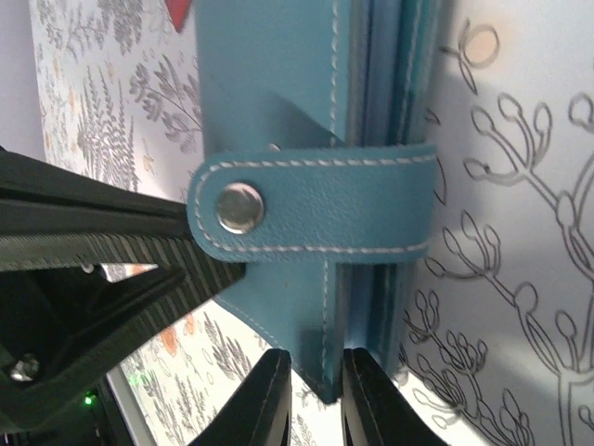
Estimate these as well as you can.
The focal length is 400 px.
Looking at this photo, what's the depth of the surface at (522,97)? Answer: 68 mm.
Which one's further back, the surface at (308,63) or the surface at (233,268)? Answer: The surface at (233,268).
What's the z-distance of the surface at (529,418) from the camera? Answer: 75 mm.
